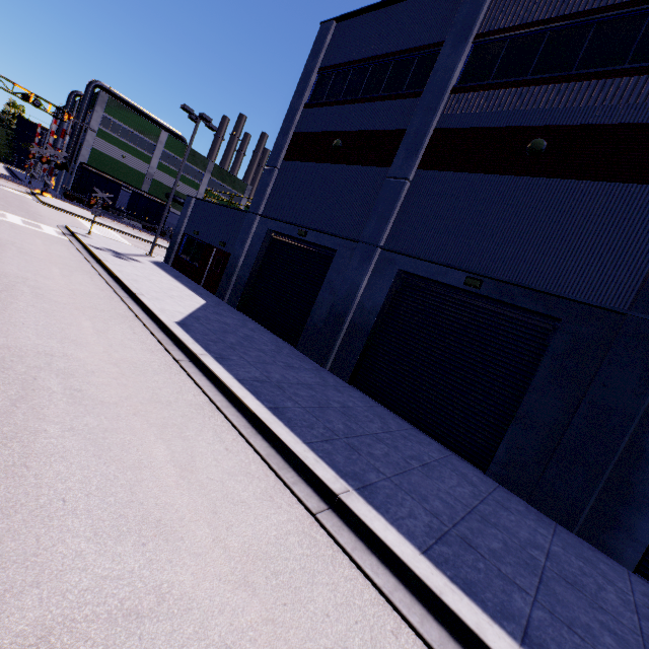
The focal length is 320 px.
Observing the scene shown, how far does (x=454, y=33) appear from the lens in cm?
1132

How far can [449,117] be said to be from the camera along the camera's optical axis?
11.1 m

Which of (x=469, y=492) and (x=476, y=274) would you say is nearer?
(x=469, y=492)

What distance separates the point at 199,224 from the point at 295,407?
57.9 feet

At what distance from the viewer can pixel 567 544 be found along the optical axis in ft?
21.3

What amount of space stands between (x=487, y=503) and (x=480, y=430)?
8.55ft

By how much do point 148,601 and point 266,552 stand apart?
4.24ft

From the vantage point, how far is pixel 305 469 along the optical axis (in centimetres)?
531

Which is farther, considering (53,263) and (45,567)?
(53,263)

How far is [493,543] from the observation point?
17.7 feet

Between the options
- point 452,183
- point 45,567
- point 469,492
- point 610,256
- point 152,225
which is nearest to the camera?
point 45,567

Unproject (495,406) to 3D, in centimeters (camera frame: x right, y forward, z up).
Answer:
(470, 893, -225)

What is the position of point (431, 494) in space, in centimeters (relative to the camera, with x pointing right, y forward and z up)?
(202, 612, -321)

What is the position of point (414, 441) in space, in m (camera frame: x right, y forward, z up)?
(2.36, 8.55, -3.08)

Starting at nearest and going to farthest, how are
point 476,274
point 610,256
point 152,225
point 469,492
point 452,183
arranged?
point 469,492 → point 610,256 → point 476,274 → point 452,183 → point 152,225

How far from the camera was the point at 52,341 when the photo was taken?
6.31 m

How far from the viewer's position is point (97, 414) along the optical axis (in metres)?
4.80

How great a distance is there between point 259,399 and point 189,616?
14.3 ft

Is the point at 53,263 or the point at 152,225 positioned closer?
the point at 53,263

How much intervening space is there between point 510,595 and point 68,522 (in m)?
5.35

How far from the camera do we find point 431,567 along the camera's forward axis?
4.16m

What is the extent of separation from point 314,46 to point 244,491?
2020 cm

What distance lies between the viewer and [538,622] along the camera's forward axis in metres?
4.05
